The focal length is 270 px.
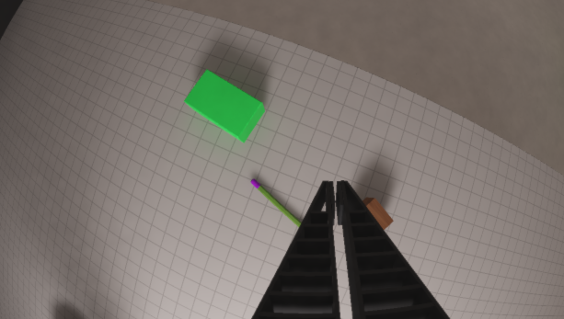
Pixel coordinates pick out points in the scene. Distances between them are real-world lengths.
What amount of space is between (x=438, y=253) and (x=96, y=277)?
52.6 centimetres

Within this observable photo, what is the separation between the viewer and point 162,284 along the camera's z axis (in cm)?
33.1

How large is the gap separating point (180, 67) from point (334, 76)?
8.93 inches

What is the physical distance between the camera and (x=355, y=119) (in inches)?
13.63

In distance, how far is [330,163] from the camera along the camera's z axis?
0.341m

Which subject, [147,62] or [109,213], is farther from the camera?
[147,62]

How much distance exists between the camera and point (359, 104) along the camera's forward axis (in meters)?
0.348

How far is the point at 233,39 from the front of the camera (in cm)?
36.6

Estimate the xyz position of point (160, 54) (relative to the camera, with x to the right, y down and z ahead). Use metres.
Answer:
(-0.195, -0.158, 0.369)

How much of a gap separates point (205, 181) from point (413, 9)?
48.91 inches

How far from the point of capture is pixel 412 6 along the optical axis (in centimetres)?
102.9

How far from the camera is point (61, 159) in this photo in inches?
14.07

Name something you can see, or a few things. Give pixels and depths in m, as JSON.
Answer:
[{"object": "pencil", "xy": [275, 202], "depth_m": 0.331}, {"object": "block", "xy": [225, 105], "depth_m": 0.315}]

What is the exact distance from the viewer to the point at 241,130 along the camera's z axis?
31.1 cm

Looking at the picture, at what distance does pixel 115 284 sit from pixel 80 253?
8.2cm

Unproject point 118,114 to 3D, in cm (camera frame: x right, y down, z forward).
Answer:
(-25.7, -6.4, 36.1)
